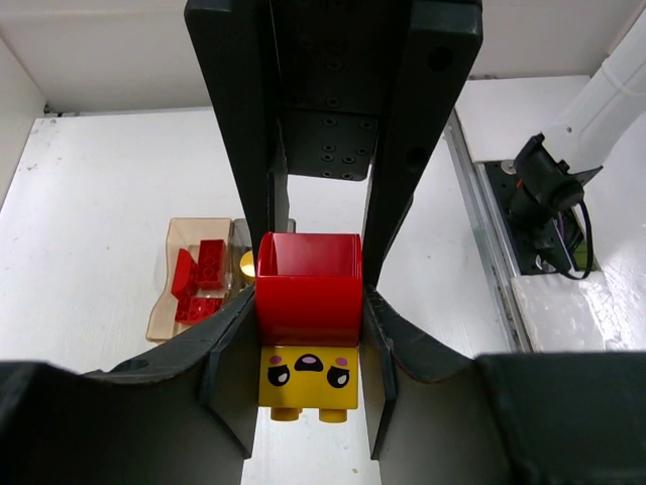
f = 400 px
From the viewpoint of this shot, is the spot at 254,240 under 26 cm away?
yes
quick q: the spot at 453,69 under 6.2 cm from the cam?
no
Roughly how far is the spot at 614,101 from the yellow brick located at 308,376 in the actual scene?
43.3 cm
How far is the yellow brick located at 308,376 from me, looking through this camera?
12.3 cm
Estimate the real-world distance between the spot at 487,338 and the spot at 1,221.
70.1 cm
